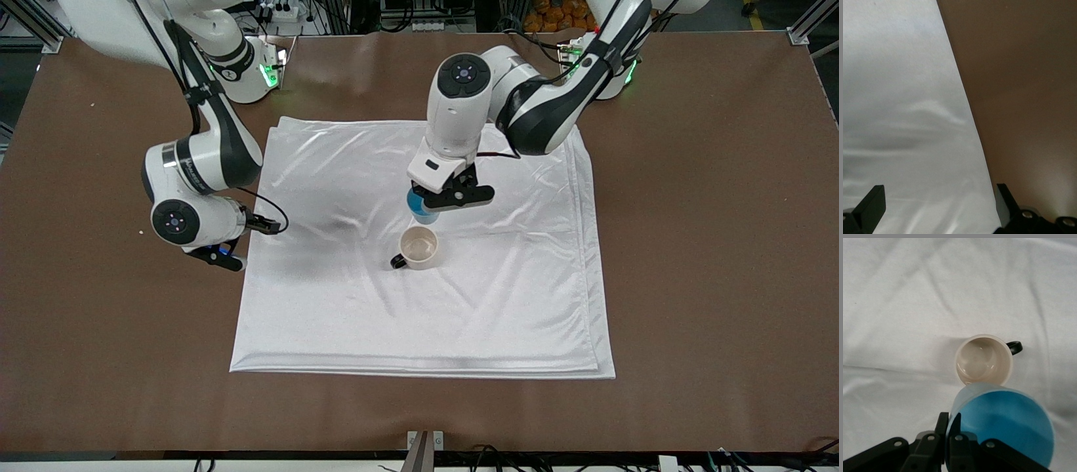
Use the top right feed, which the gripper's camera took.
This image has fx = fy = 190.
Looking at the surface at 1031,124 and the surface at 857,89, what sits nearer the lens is the surface at 857,89.
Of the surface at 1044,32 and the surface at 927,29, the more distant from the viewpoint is the surface at 1044,32.
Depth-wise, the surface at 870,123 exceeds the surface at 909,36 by 37 mm.
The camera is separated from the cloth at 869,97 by 239 mm.
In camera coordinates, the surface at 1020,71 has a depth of 270 mm.
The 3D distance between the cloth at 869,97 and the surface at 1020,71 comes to 209 mm.
